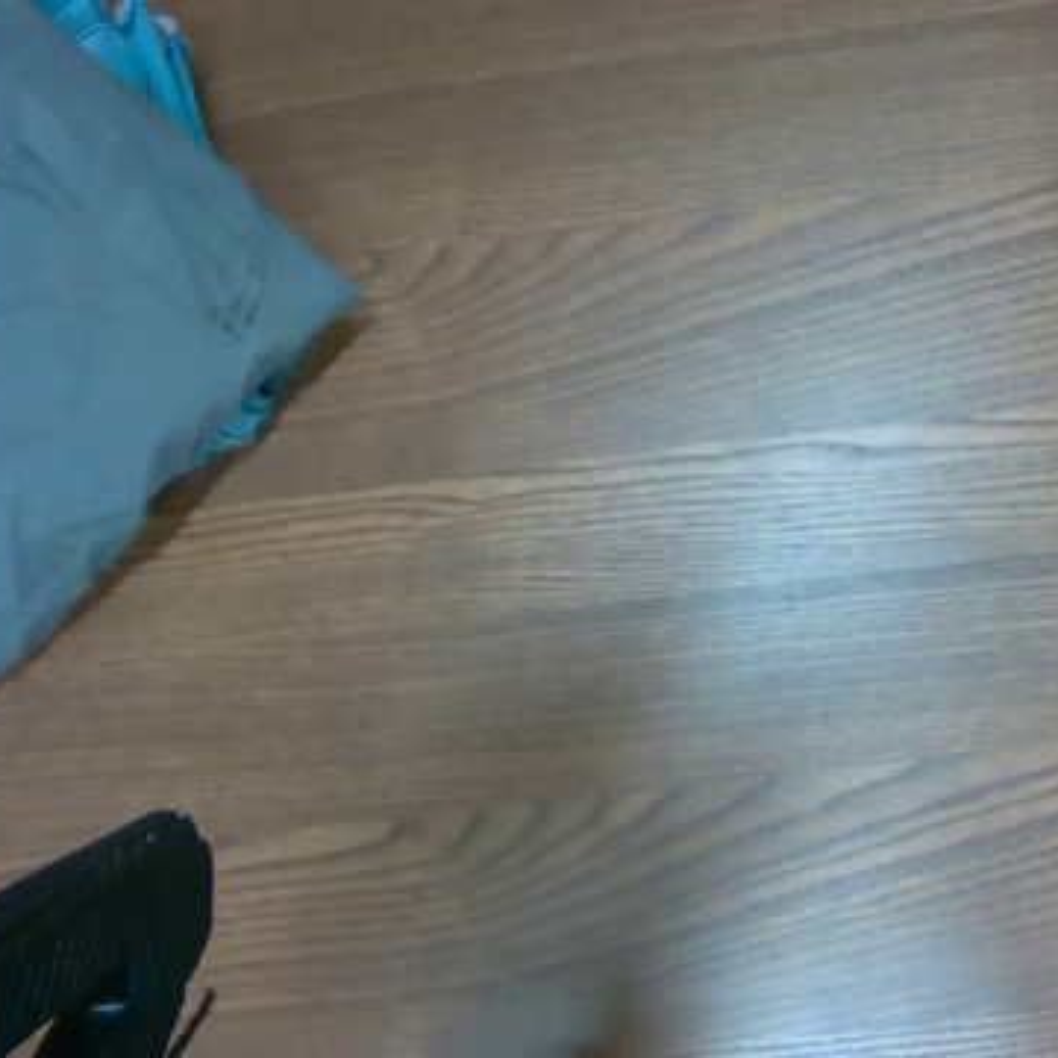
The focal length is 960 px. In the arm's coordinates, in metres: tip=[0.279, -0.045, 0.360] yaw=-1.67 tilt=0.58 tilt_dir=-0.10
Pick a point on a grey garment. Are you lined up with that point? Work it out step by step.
Grey garment: at (22, 289)
Going straight down, the gripper lands at: (665, 698)
Gap right in the image ≈ -0.272 m
Gap up in the image ≈ 0.171 m
Image right, in the arm's axes = (cos(yaw), sin(yaw)) = (cos(-1.67), sin(-1.67)) = (-0.099, -0.995)
Image up, in the arm's axes = (-sin(yaw), cos(yaw)) = (0.995, -0.099)
Move = gap right * image right + gap up * image up = -0.272 * (-0.099, -0.995) + 0.171 * (0.995, -0.099) = (0.197, 0.254) m
New position = tip + move = (0.279, -0.045) + (0.197, 0.254) = (0.476, 0.209) m
Distance to move = sqrt(0.197^2 + 0.254^2) = 0.321 m
Lined up (within 0.02 m)? 0.321 >= 0.02, so no
